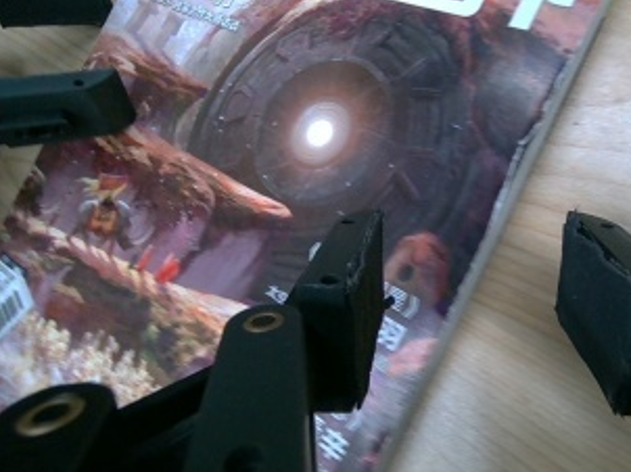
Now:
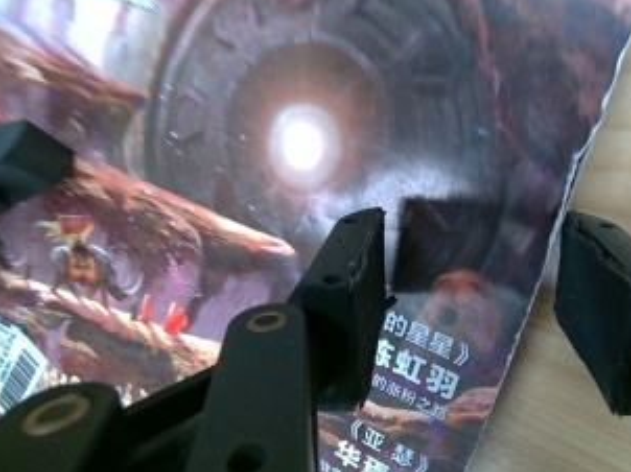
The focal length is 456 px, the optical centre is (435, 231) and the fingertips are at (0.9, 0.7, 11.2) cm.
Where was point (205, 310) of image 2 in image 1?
[198, 261]
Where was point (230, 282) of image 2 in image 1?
[228, 238]
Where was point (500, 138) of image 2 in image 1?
[469, 131]
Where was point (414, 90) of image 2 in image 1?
[412, 96]
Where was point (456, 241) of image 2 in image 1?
[423, 208]
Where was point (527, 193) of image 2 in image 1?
[483, 171]
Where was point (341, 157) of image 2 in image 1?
[347, 141]
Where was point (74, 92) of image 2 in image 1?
[154, 83]
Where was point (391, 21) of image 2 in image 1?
[405, 51]
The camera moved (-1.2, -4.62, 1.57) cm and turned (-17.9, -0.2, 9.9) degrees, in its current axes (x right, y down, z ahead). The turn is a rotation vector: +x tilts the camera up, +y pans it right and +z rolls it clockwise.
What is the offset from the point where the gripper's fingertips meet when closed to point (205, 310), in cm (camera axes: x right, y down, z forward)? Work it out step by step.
In image 1: (198, 261)
Lens distortion: small
With the camera's turn undone = (198, 261) rotated by (17.9, 0.2, -9.9) degrees = (193, 159)
Parallax in y = 159 - 310 = -151 px
Pixels from centre = 159 - 231 = -72 px
Depth = (focal length × move down - pixels from centre × move ahead) / parallax = (456 × (-4.62) - (-72) × 1.57) / (-151) = (-2106.72 - (-113.04)) / (-151) = -1993.68 / (-151) = 13.2 cm
Right of the camera = (x - centre x) × depth / focal length = (205 - 435) × 13.2 / 456 = -6.7 cm
Down from the camera = (y - centre y) × depth / focal length = (310 - 231) × 13.2 / 456 = 2.3 cm
Offset = (right, down, depth) - fingertips = (-6.7, 2.3, 13.2) - (0.9, 0.7, 11.2) = (-7.6, 1.6, 2.0) cm
Is that point where the fingertips would close? no
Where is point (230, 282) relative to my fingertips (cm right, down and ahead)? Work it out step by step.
In image 1: (228, 238)
Lens distortion: small
With the camera's turn undone = (228, 238) rotated by (17.9, 0.2, -9.9) degrees = (215, 130)
Parallax in y = 130 - 282 = -152 px
Pixels from centre = 130 - 231 = -101 px
Depth = (focal length × move down - pixels from centre × move ahead) / parallax = (456 × (-4.62) - (-101) × 1.57) / (-152) = (-2106.72 - (-158.57)) / (-152) = -1948.15 / (-152) = 12.8 cm
Right of the camera = (x - centre x) × depth / focal length = (230 - 435) × 12.8 / 456 = -5.8 cm
Down from the camera = (y - centre y) × depth / focal length = (282 - 231) × 12.8 / 456 = 1.4 cm
Offset = (right, down, depth) - fingertips = (-5.8, 1.4, 12.8) - (0.9, 0.7, 11.2) = (-6.7, 0.7, 1.6) cm
Is that point where the fingertips would close? no
